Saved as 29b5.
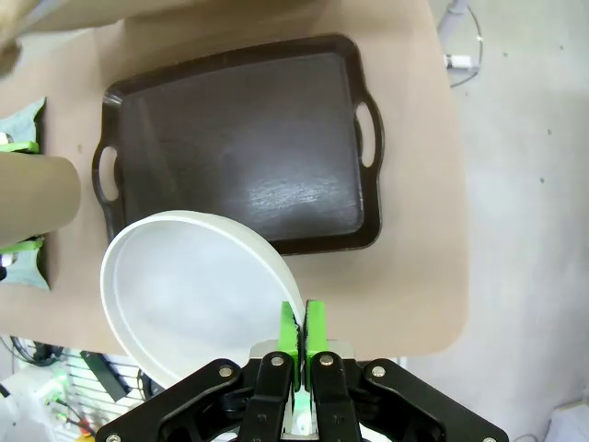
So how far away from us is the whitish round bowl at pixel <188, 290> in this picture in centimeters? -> Approximately 17.9 cm.
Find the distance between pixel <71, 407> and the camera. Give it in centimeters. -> The depth is 64.0 cm.
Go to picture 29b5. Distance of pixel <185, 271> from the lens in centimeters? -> Estimated at 17.4 cm.
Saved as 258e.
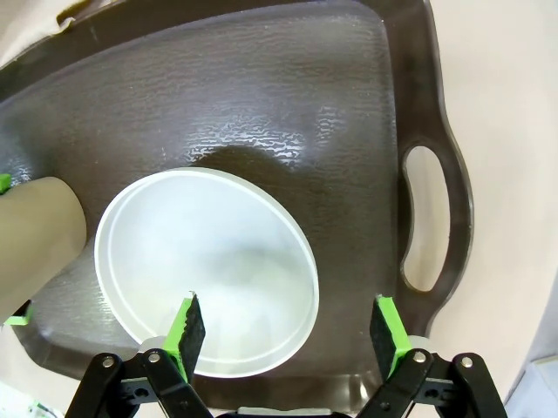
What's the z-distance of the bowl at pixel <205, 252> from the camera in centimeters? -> Roughly 17.7 cm from the viewpoint.
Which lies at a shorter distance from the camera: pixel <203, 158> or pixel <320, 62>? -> That would be pixel <320, 62>.
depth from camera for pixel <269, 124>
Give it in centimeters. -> Pixel <269, 124> sits about 16.0 cm away.
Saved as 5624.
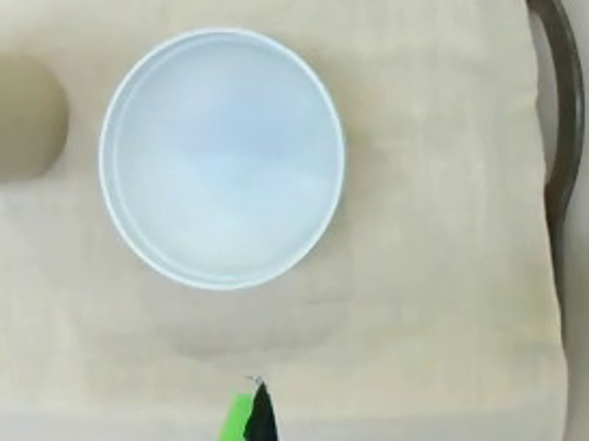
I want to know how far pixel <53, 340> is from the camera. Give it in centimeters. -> Somewhere near 42.9 cm.
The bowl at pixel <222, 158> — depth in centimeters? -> Maybe 38.2 cm.
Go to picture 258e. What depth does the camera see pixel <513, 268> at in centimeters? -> Looks like 15.9 cm.
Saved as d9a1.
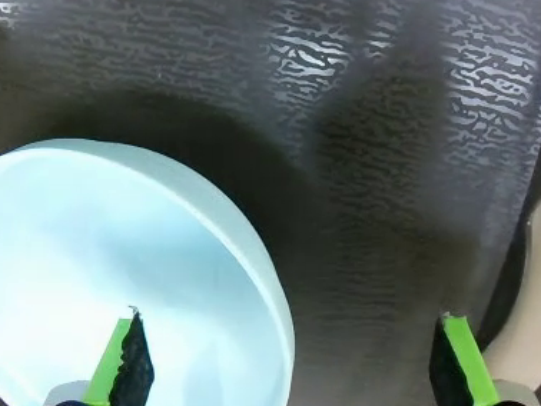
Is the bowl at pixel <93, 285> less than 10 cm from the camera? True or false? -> false
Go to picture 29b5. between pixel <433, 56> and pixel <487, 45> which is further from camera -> The more distant is pixel <487, 45>.
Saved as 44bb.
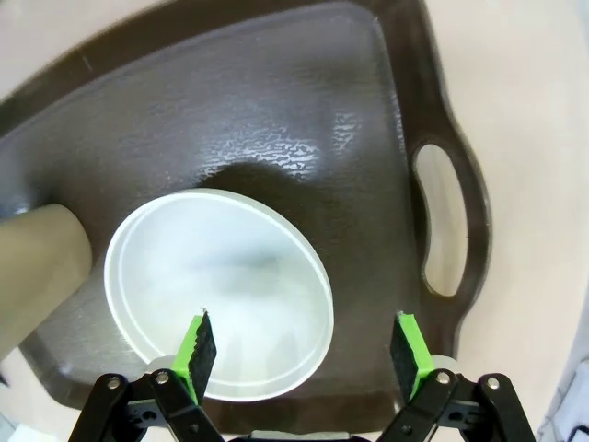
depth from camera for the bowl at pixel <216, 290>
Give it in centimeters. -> 18.6 cm.
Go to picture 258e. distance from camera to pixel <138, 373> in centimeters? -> It's roughly 8.6 cm from the lens.
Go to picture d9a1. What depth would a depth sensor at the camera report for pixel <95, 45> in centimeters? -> Approximately 16.2 cm.
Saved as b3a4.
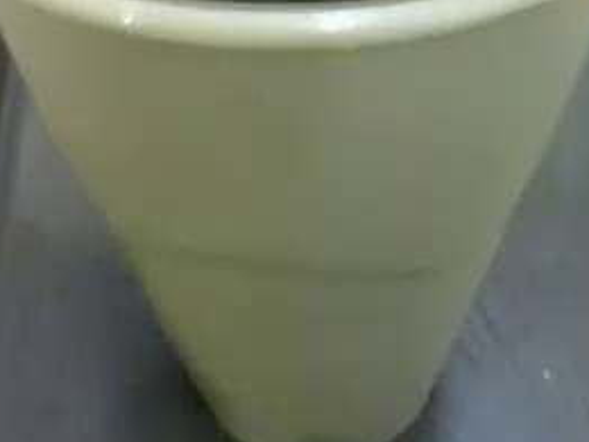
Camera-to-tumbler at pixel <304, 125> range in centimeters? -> I'd say 7.7 cm.
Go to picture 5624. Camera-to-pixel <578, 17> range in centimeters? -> I'd say 34.4 cm.
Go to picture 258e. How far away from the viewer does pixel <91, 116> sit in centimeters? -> About 18.1 cm from the camera.
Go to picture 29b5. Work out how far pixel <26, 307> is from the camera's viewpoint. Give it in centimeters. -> Looks like 59.7 cm.
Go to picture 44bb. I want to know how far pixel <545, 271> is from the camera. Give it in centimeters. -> Somewhere near 15.9 cm.
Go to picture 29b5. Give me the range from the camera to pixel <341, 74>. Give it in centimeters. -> The depth is 40.9 cm.
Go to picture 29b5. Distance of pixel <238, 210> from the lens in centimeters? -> Somewhere near 45.4 cm.
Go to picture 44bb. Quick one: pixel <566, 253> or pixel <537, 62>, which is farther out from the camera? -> Pixel <566, 253> is the more distant one.
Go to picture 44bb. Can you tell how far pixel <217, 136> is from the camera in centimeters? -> Approximately 17.3 cm.
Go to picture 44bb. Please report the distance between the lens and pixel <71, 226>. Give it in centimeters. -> 20.3 cm or so.
